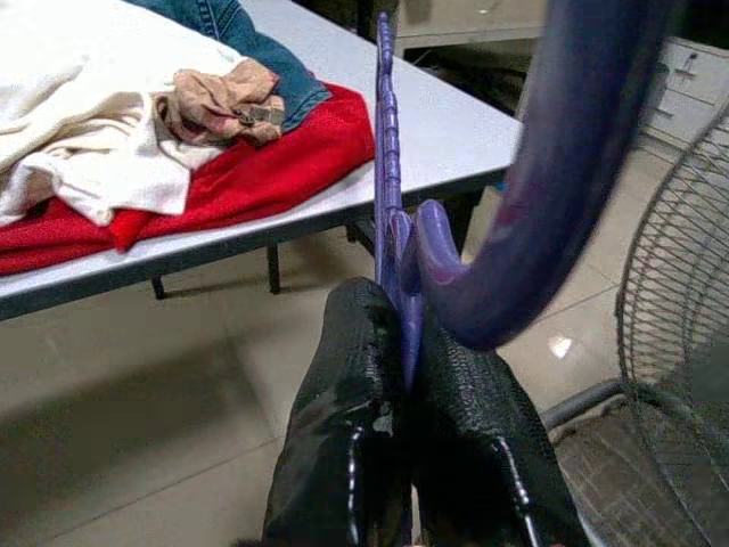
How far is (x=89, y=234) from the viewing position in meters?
0.266

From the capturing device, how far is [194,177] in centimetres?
31.3

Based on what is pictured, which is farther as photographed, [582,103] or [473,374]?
[473,374]

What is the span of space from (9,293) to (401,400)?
261mm

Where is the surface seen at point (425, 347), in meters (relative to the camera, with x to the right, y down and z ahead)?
(0.009, 0.011, 0.068)

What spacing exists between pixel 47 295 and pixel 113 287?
1.27 inches

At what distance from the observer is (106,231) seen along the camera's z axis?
27.0cm

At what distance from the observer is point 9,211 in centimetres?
26.9

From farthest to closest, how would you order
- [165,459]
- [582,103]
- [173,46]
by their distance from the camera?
[165,459]
[173,46]
[582,103]

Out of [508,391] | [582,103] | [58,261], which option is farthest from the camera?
[58,261]

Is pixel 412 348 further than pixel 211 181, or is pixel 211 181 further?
pixel 211 181

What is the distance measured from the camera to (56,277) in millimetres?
251

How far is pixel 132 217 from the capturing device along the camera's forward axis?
27.5 cm

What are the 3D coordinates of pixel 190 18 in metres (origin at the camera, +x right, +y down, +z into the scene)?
(-0.152, -0.221, 0.402)

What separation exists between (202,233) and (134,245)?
0.039m

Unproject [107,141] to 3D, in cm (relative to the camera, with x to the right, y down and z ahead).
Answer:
(-16.7, -8.4, 29.8)

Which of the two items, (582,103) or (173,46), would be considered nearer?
(582,103)

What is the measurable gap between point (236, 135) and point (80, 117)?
9.8cm

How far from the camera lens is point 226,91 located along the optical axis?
34.0 cm

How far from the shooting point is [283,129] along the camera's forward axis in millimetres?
361

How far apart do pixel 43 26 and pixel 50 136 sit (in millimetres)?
116

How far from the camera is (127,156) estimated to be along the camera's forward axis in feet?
0.944

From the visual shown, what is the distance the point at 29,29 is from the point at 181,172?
0.531ft
